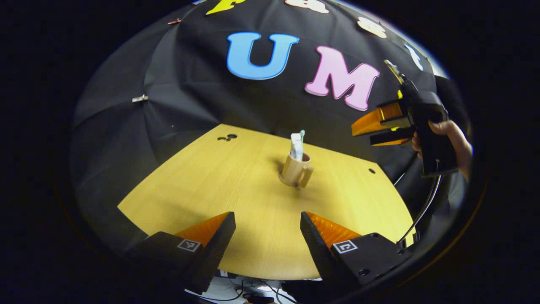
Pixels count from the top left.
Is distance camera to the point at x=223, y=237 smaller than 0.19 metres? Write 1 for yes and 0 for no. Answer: 1
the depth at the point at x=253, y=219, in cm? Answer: approximately 29.8 centimetres
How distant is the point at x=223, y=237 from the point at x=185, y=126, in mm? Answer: approximately 762 millimetres
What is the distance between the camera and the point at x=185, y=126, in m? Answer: approximately 0.658 metres
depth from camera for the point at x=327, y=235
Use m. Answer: approximately 0.089 metres
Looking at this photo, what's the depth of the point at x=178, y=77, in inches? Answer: approximately 19.7 inches
